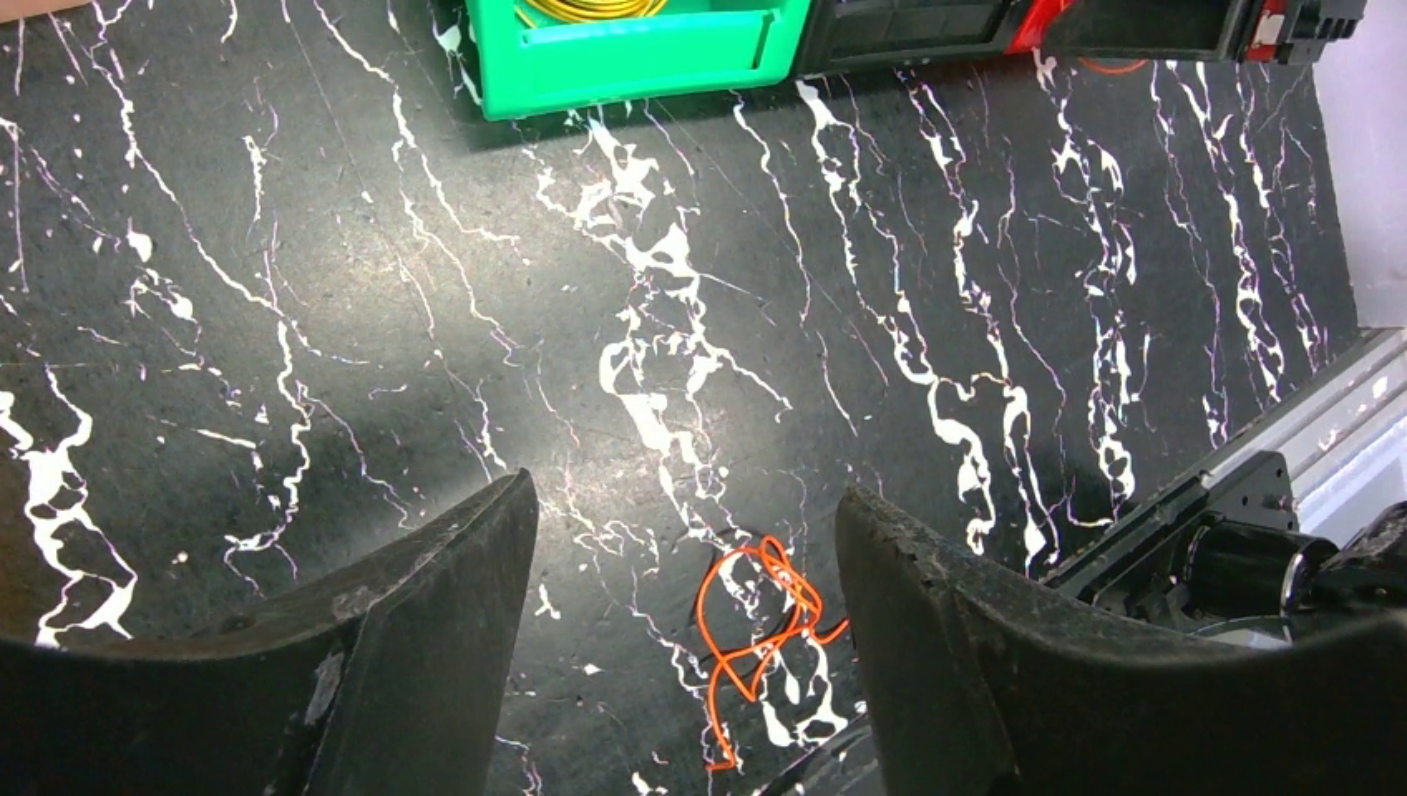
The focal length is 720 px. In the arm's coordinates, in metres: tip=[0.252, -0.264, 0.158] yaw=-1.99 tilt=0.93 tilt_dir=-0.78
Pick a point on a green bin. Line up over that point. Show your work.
Green bin: at (710, 45)
Spot straight below the gripper: (528, 440)
Offset right in the image ≈ 0.056 m
Offset up in the image ≈ 0.144 m
Image right, in the arm's axes = (cos(yaw), sin(yaw)) = (cos(-1.99), sin(-1.99)) = (-0.407, -0.913)
Image up, in the arm's axes = (-sin(yaw), cos(yaw)) = (0.913, -0.407)
Move = offset right × image right + offset up × image up = 0.056 × (-0.407, -0.913) + 0.144 × (0.913, -0.407) = (0.109, -0.110) m
Target = tip + move = (0.252, -0.264) + (0.109, -0.110) = (0.361, -0.374) m
Distance to move = √(0.109² + (-0.110)²) = 0.155 m
Lined up before moving (within 0.02 m)? 0.155 ≥ 0.02, so no
